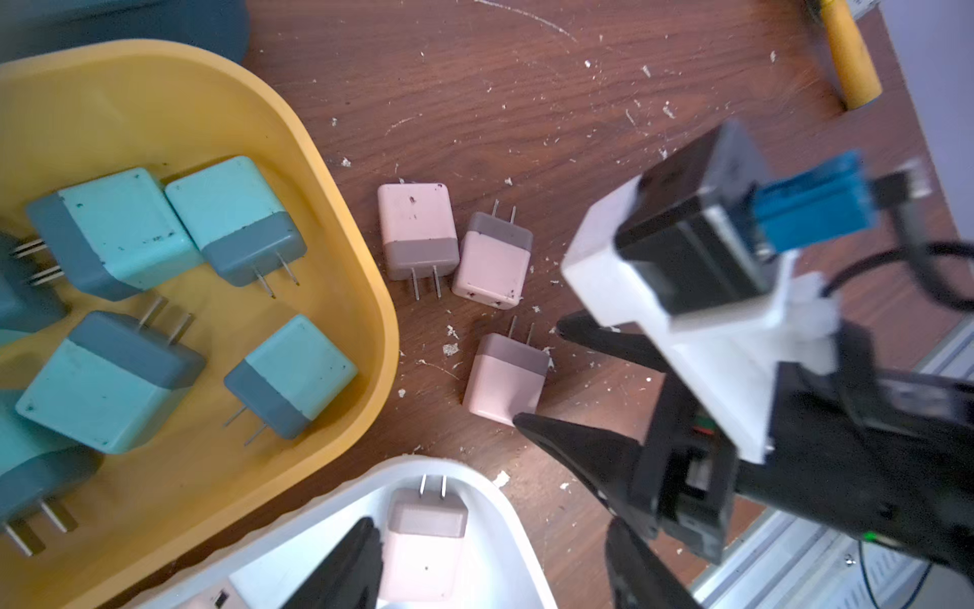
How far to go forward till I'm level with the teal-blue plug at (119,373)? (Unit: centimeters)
Approx. 5.8 centimeters.

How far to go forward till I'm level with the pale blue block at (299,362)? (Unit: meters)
Still 0.076 meters.

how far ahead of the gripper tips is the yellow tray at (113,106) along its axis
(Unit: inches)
About 3.7 inches.

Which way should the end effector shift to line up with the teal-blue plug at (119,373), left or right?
left

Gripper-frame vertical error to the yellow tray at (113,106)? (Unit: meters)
The gripper should go 0.101 meters up.

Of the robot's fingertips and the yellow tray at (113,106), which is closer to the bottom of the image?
The robot's fingertips are closer to the bottom edge than the yellow tray at (113,106).

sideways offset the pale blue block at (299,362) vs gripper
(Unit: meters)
Estimate: 0.089 meters left.

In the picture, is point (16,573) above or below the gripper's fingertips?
Point (16,573) appears below the gripper's fingertips in the picture.

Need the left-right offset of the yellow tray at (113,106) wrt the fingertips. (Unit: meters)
Close to 0.146 meters left.

